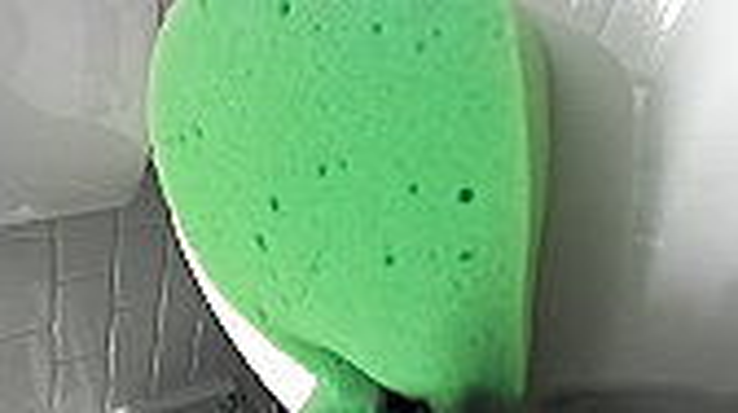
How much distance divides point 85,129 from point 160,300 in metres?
0.456

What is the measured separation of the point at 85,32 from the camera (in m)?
0.342

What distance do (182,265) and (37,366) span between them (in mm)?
262

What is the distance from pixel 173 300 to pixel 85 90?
1.660ft

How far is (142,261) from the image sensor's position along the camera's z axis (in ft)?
2.212

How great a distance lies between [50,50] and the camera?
13.00 inches

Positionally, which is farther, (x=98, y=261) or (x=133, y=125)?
(x=98, y=261)

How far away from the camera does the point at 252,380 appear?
3.374 feet

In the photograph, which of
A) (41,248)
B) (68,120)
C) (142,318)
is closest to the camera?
(68,120)

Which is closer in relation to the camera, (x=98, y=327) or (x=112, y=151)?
(x=112, y=151)

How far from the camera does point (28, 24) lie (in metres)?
0.317

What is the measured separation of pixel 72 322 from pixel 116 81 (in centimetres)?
46.9

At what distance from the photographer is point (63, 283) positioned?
1.946 ft

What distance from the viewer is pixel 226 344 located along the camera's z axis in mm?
898

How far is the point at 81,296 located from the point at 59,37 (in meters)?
0.453

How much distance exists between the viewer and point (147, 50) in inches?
14.76

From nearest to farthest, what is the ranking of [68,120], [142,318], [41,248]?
[68,120] → [41,248] → [142,318]

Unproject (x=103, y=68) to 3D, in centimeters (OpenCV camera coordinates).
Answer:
(-24.0, -13.4, 35.9)

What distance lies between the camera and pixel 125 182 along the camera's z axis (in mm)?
426

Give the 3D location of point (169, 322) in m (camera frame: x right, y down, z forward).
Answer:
(-0.380, 0.227, 0.767)

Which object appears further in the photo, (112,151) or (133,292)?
(133,292)

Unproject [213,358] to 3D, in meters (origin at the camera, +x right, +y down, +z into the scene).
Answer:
(-0.340, 0.347, 0.894)

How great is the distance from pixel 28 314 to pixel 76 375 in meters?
0.164
